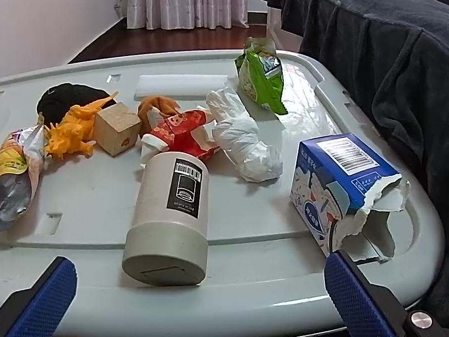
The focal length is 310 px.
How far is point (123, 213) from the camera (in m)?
0.241
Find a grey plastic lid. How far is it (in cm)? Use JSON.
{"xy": [164, 253], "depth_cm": 15.8}
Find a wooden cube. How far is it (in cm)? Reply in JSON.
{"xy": [118, 126], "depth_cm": 28.8}
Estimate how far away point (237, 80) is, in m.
0.419
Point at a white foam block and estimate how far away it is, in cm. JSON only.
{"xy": [182, 85], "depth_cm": 38.3}
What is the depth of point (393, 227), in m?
0.214
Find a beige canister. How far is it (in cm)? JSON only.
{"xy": [170, 216], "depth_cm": 17.1}
